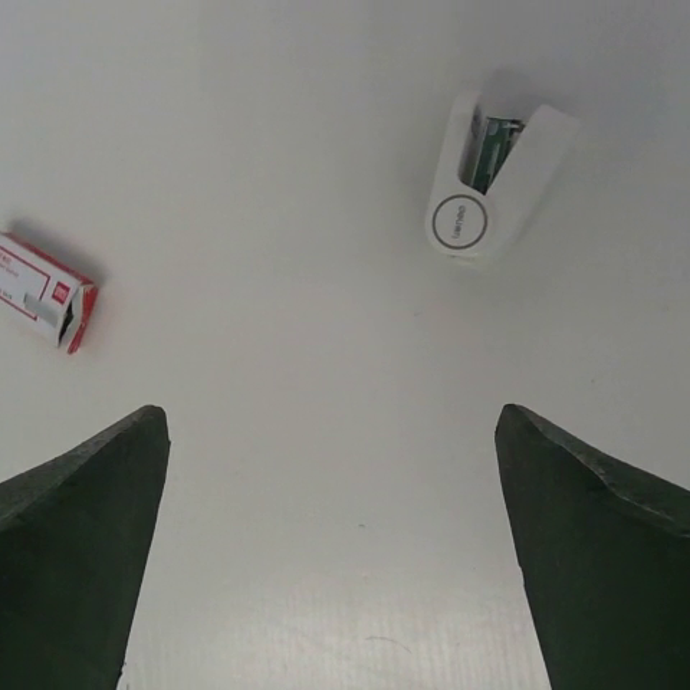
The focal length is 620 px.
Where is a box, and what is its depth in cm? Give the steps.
Pixel: (43, 291)
Edge pixels: (17, 320), (55, 258)
Size in pixels = sqrt((55 - 17)^2 + (320 - 258)^2) = 73 px
Actual size ≈ 4.0 cm
Distance from the camera = focal length * actual size / size in pixels = 620 * 4.0 / 73 = 34.0 cm
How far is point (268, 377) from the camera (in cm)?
29.0
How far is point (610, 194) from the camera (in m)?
0.238
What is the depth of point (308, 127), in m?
0.285
